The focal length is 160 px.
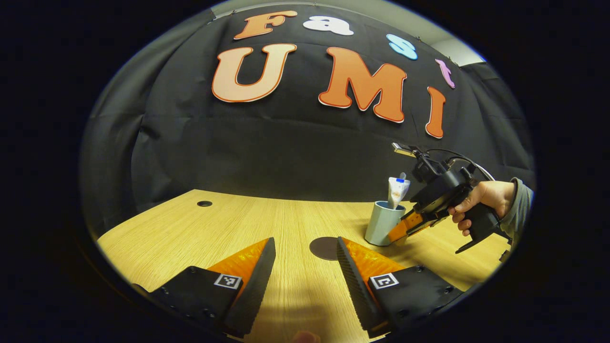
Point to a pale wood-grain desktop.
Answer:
(267, 224)

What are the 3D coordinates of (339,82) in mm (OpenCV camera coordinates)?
(127, -390, 459)

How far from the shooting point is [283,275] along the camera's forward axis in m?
0.207

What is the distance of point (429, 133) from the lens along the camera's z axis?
1.794 ft

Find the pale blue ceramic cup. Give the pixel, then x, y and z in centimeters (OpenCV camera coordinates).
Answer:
(383, 229), at (18.6, 14.6, 30.4)

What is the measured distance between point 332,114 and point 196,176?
63.5 cm

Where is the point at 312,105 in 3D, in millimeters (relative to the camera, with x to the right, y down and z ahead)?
(27, -283, 489)

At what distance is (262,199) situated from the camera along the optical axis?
0.580 m

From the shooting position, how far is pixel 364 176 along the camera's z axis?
0.579 meters

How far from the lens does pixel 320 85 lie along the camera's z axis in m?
0.462

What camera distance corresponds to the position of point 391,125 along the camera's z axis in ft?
1.716

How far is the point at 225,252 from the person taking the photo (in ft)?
0.785

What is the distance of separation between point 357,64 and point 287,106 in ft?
1.194

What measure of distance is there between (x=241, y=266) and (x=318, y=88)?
582mm

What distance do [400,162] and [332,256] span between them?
0.538 m

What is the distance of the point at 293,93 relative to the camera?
18.43 inches
